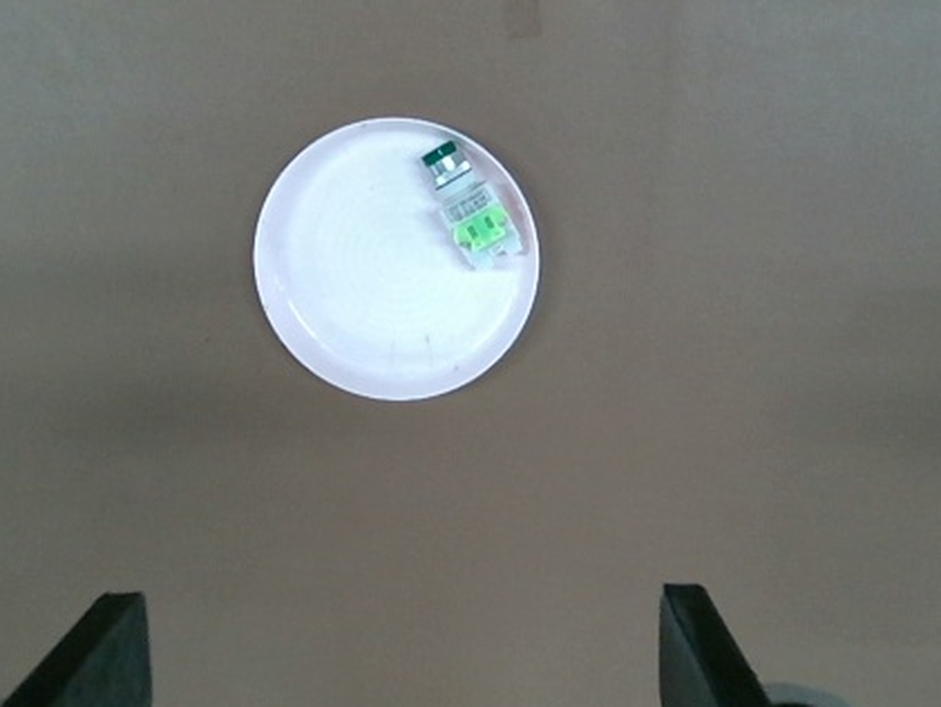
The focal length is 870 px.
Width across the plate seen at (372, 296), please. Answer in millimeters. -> 186
